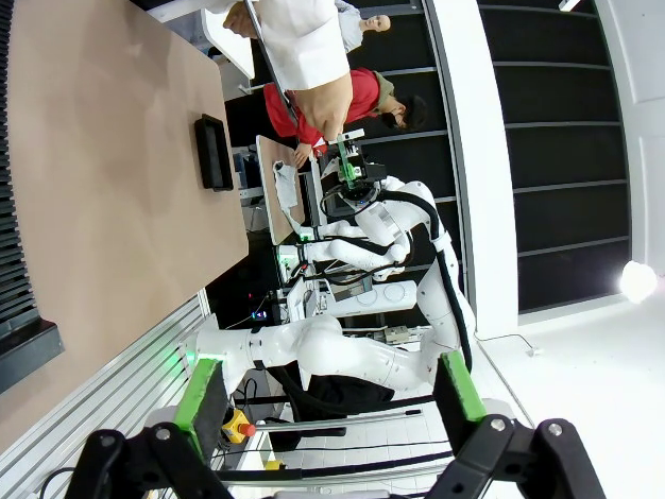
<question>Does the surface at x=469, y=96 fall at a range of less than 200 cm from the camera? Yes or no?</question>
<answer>No</answer>
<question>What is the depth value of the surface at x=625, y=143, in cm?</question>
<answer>Approximately 426 cm</answer>
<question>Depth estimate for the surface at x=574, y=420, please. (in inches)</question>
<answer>Approximately 108 in</answer>
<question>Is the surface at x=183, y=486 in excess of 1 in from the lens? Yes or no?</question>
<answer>Yes</answer>
